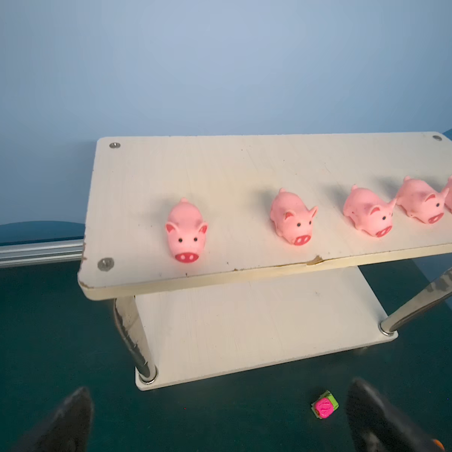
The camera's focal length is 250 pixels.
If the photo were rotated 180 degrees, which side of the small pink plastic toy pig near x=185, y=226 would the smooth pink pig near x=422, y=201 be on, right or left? left
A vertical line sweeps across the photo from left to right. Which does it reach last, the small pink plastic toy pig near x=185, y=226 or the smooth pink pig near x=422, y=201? the smooth pink pig
